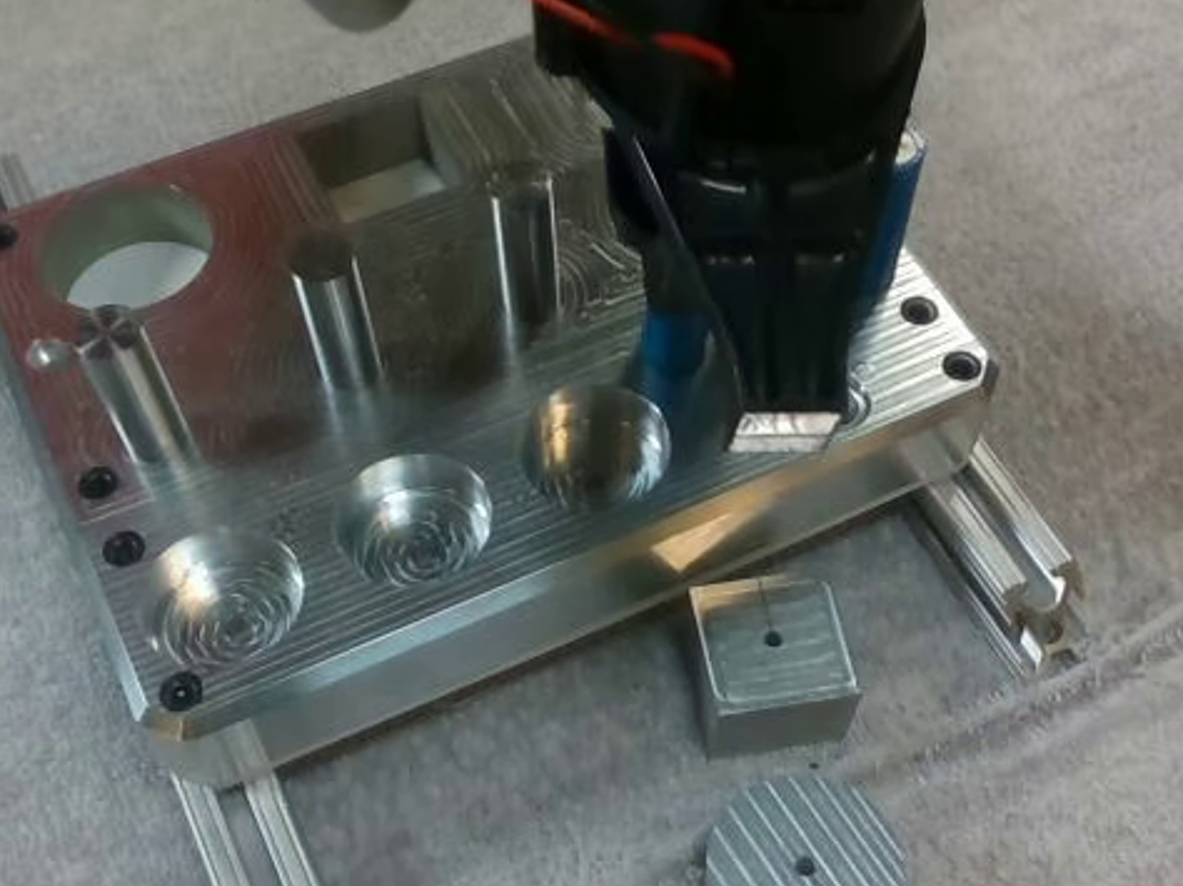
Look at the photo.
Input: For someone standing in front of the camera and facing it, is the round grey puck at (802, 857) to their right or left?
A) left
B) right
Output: A) left
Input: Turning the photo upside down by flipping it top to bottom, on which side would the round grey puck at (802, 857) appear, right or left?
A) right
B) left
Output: A) right
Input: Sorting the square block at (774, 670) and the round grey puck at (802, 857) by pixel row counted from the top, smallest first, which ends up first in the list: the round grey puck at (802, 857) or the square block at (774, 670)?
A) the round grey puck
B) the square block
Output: B) the square block
